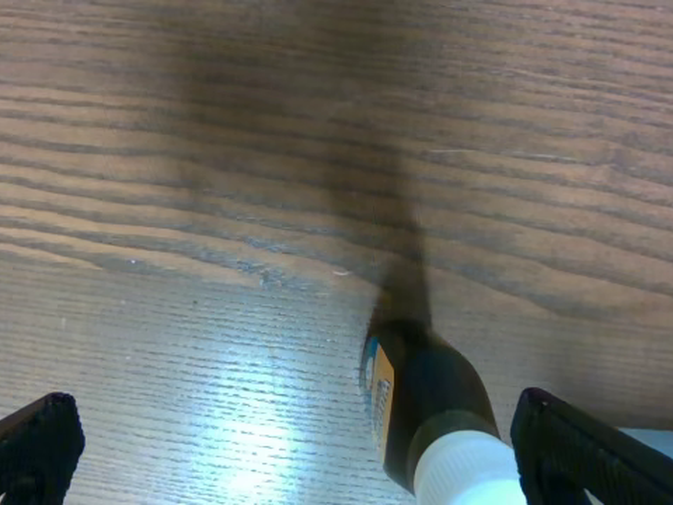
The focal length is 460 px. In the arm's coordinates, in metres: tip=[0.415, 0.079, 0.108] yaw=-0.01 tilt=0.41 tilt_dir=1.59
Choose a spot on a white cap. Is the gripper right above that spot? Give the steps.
White cap: pixel (467, 470)
Spot straight below the gripper: (286, 313)
Offset right in the picture ~ 0.044 m
Offset up in the picture ~ -0.019 m
Picture right, in the arm's axes = (cos(yaw), sin(yaw)) = (cos(-0.01), sin(-0.01)) = (1.000, -0.010)
Picture up, in the arm's axes = (-sin(yaw), cos(yaw)) = (0.010, 1.000)
Move = offset right * picture right + offset up * picture up = 0.044 * (1.000, -0.010) + (-0.019) * (0.010, 1.000) = (0.044, -0.019) m
New position = tip + move = (0.415, 0.079) + (0.044, -0.019) = (0.459, 0.060) m
Length of the move = sqrt(0.044**2 + (-0.019)**2) = 0.048 m
Lined up (within 0.02 m)? 0.048 >= 0.02, so no
